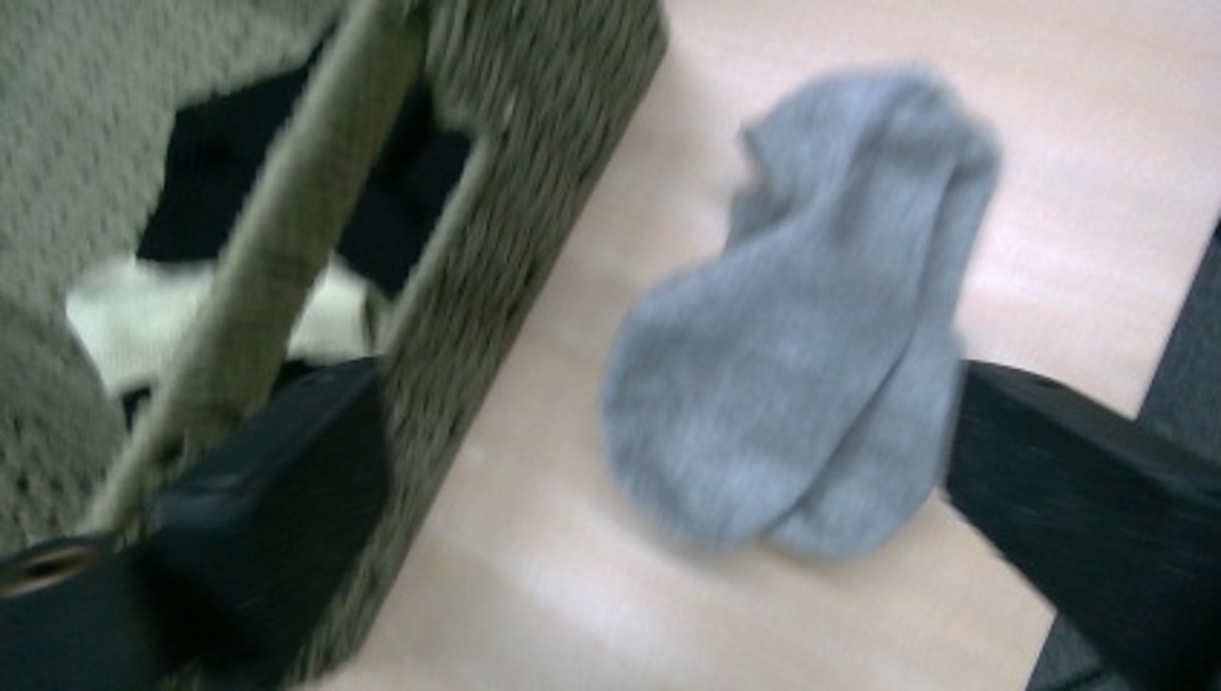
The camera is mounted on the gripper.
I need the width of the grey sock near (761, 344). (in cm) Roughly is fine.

6 cm

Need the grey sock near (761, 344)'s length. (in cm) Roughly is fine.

15 cm

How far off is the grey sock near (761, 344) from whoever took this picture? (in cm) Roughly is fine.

18 cm

